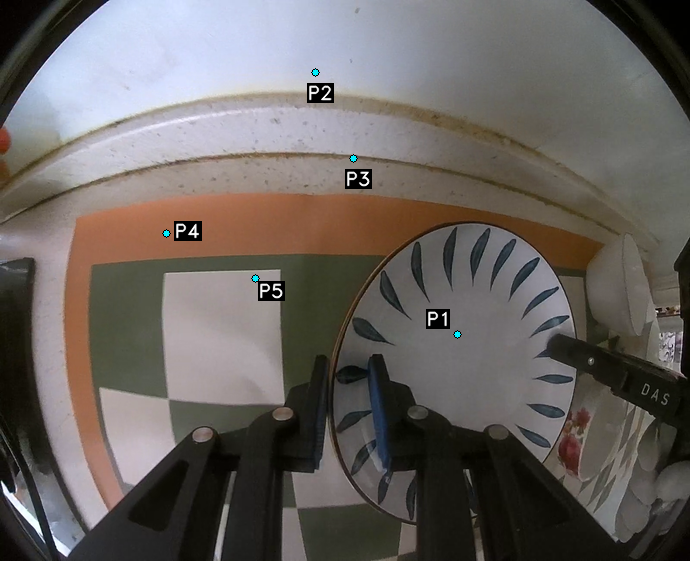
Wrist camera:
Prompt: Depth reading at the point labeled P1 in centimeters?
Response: 14.4 cm or so.

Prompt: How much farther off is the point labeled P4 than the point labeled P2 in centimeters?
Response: I'd say 2.6 cm.

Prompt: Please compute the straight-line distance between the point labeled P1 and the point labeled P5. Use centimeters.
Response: I get 12.2 cm.

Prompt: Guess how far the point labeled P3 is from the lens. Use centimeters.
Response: It's roughly 16.8 cm from the lens.

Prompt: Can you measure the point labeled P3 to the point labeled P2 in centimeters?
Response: The distance is about 6.9 cm.

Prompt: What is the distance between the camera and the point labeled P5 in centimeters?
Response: Its depth is about 14.8 cm.

